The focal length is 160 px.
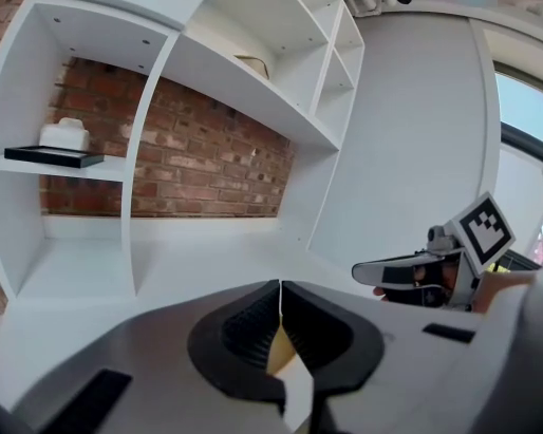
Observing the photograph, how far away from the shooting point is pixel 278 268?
1.854 feet

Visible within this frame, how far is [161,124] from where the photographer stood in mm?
409

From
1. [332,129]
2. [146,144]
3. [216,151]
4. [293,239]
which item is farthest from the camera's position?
[293,239]

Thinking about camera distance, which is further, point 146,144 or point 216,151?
point 216,151

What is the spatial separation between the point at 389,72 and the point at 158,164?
52.70 inches

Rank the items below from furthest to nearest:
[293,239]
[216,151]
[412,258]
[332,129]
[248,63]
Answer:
[293,239] > [332,129] > [216,151] > [248,63] > [412,258]

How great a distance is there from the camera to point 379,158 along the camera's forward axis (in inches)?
25.66

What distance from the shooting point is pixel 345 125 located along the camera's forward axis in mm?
611

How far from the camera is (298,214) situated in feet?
2.664

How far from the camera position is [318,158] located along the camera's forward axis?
2.373ft

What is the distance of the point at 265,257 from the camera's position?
61.6cm

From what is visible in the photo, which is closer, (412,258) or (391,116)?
(412,258)

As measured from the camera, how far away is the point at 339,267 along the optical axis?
694mm

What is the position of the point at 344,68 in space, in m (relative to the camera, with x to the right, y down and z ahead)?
(0.300, -0.605, 0.454)

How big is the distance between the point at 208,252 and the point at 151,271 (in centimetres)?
20.0

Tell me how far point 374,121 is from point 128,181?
1.016 m

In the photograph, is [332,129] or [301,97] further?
[332,129]

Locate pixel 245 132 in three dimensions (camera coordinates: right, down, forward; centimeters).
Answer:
(-11.8, -37.4, 64.6)

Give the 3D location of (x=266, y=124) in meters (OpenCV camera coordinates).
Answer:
(-0.021, -0.378, 0.585)

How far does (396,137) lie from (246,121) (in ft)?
2.410

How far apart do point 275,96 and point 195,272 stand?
51.6cm

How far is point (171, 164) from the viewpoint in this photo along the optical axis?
493 mm

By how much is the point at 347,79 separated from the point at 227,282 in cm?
91.7
